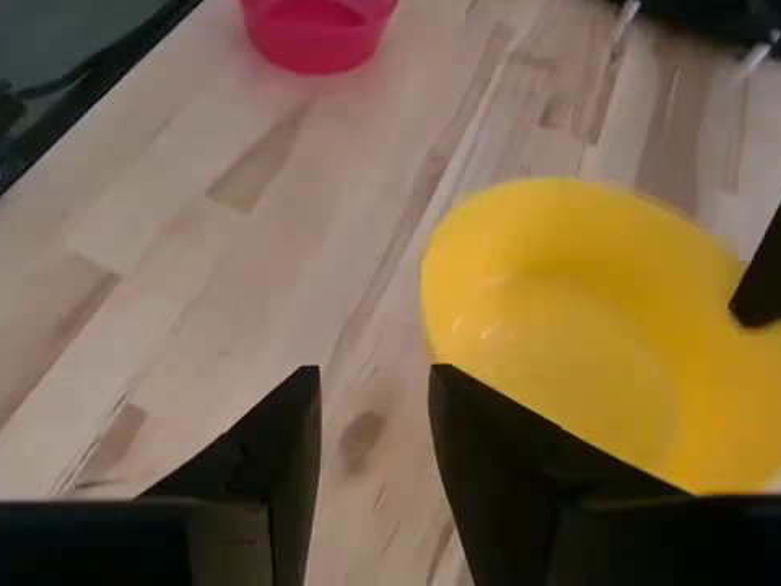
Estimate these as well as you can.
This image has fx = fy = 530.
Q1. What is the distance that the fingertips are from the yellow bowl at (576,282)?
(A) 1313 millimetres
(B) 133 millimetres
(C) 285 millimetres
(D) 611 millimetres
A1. (B)

